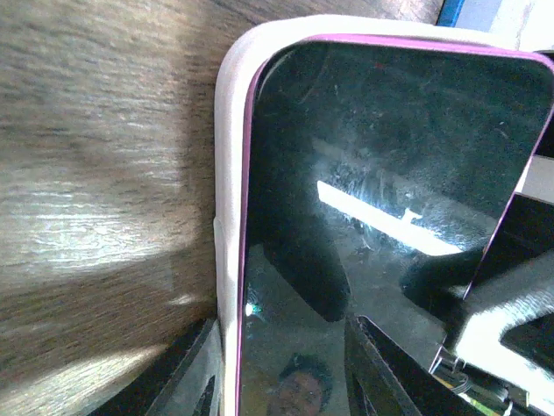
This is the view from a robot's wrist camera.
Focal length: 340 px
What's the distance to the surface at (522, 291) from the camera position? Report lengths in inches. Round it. Around 4 inches.
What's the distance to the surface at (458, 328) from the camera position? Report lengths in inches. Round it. Around 4 inches.
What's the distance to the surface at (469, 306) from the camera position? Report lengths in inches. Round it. Around 4 inches.
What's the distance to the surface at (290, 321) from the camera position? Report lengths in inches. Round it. Around 4 inches.
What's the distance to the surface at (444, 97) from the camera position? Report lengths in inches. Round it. Around 4 inches.
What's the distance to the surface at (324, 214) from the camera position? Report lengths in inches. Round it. Around 4 inches.
